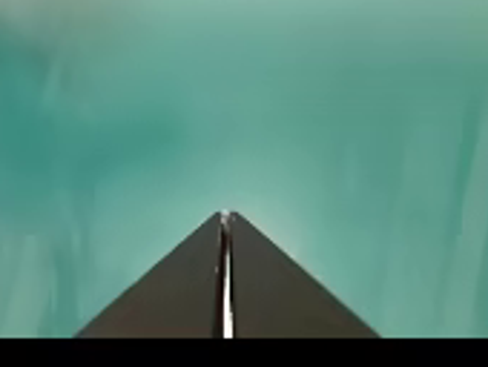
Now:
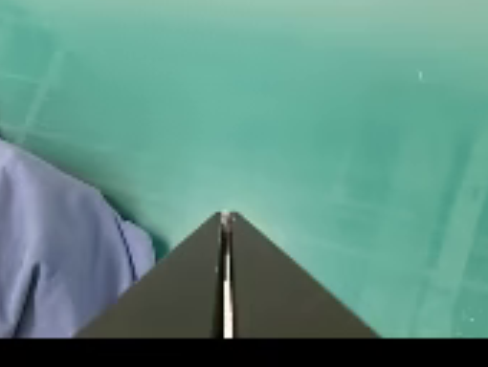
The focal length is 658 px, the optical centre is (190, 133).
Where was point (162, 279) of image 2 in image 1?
on the gripper
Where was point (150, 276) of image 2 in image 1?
on the gripper
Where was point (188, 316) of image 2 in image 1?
on the gripper
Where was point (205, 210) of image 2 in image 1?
[175, 221]
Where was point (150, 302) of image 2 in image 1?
on the gripper
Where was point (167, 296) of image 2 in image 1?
on the gripper
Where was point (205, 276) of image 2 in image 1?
on the gripper
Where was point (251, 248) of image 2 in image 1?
on the gripper
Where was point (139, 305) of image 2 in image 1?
on the gripper
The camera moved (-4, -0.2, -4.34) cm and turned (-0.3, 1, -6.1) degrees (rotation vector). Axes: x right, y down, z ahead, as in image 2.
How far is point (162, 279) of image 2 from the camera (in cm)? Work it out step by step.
Match in image 1: it moves with the camera, so can't triangulate
Depth by eye ≈ 12.5 cm
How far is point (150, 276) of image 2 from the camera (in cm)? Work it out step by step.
Match in image 1: it moves with the camera, so can't triangulate
Depth by eye ≈ 12.7 cm
